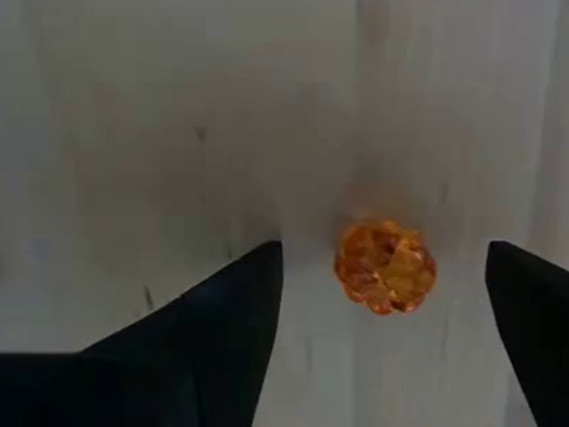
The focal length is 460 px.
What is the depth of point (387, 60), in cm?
9.4
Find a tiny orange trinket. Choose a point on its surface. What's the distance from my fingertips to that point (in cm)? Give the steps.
Where the fingertips would meet: pixel (389, 256), depth ≈ 10.9 cm
Tiny orange trinket: pixel (384, 266), depth ≈ 10.1 cm
Forward = object depth − fingertip depth = 10.1 − 10.9 = -0.8 cm
Right of the fingertips ≈ -0.2 cm
Down from the fingertips ≈ 0.1 cm
Total distance = √(forward² + right² + down²) = √((-0.8)² + (-0.2)² + 0.1²) = 0.8 cm
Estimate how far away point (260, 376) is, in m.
0.086
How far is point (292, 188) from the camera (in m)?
0.100
